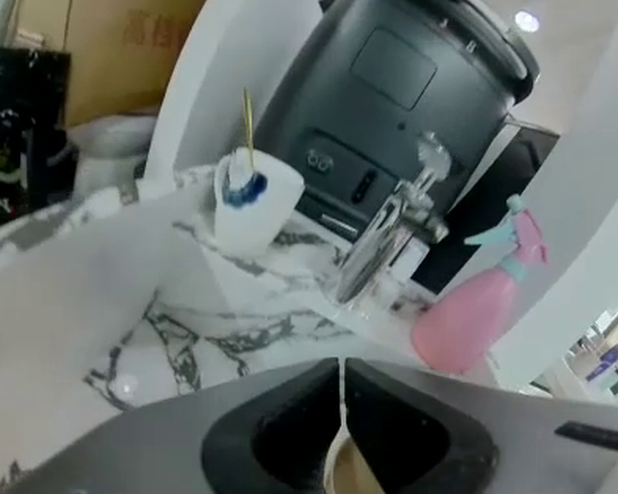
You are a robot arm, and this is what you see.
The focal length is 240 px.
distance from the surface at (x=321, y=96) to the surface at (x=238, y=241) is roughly 38.0cm
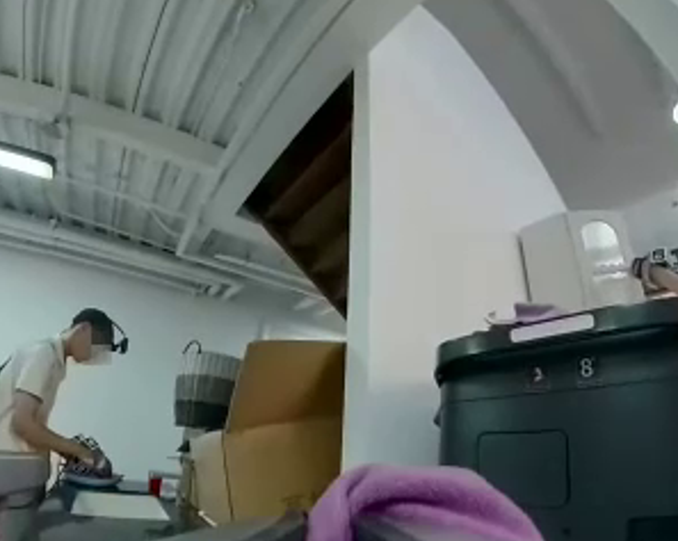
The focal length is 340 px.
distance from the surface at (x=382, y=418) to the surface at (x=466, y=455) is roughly 27.1cm
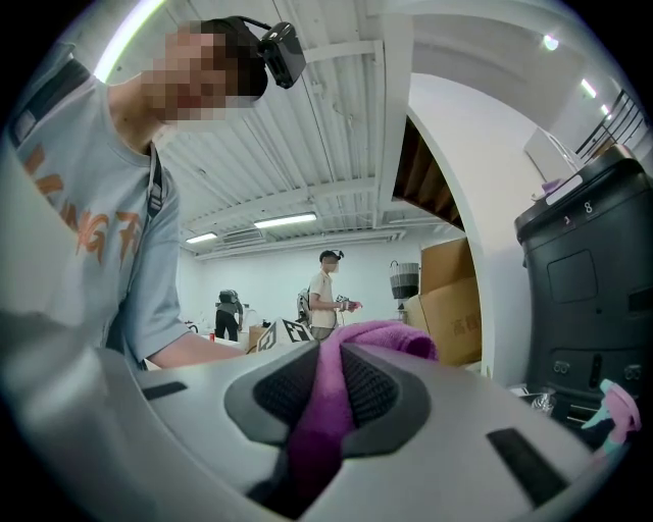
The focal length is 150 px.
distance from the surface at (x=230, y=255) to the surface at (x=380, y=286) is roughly 423.4cm
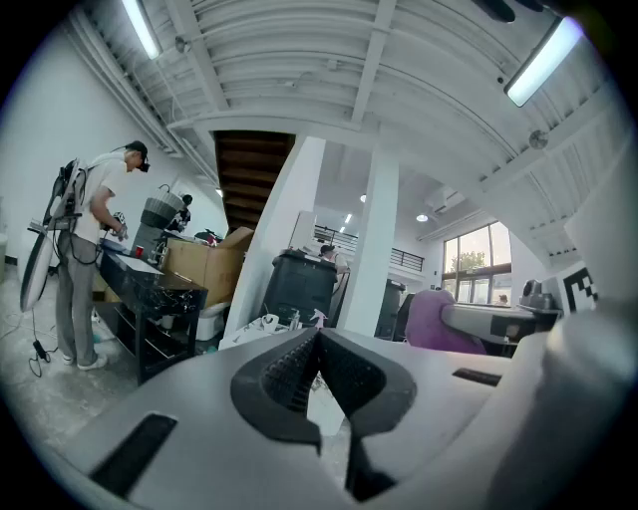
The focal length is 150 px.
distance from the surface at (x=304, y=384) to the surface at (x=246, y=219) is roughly 310.5cm
